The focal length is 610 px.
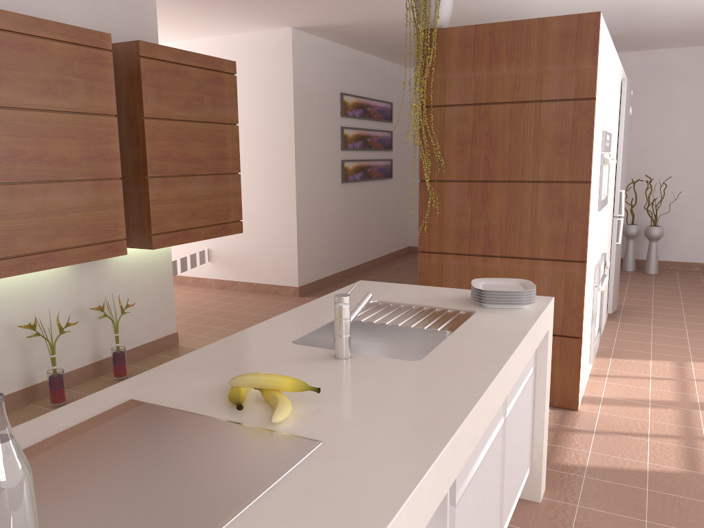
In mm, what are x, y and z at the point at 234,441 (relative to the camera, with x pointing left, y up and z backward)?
(224, -336, -1157)

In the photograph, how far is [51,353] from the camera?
3.30 metres

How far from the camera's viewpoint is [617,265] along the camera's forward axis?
496 centimetres

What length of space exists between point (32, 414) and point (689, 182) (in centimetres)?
687

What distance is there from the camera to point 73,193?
3123 mm

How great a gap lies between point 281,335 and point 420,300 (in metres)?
0.65

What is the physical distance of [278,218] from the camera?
5899 mm

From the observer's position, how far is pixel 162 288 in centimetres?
426

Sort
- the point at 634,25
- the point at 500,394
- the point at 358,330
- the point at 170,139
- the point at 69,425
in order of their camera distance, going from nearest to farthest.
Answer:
the point at 69,425, the point at 500,394, the point at 358,330, the point at 170,139, the point at 634,25

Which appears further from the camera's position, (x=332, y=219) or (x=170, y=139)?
(x=332, y=219)

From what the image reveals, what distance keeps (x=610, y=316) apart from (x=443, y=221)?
248 centimetres

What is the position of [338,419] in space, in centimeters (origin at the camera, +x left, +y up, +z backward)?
(3, -32, -126)

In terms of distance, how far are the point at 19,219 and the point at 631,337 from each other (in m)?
4.06

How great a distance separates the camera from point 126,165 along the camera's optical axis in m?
3.64

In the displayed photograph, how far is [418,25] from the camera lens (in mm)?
3225

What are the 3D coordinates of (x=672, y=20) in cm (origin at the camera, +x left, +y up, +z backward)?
(-282, 215, -538)

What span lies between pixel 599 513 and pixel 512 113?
6.26 feet

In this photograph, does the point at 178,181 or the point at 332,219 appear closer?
the point at 178,181

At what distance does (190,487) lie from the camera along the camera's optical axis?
99 centimetres

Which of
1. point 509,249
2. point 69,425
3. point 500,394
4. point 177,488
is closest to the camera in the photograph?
point 177,488

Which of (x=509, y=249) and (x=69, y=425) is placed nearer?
(x=69, y=425)

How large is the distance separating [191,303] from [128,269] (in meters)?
1.78

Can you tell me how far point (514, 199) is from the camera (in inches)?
125
